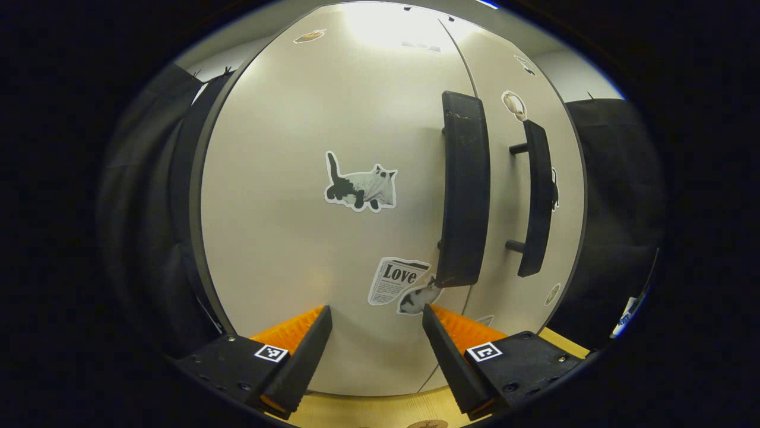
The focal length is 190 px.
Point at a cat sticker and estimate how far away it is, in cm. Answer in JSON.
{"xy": [361, 188], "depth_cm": 13.3}
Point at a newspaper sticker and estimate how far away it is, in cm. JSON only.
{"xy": [392, 279], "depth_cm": 14.3}
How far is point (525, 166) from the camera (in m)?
0.146
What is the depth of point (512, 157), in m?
0.143
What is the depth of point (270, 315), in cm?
13.7
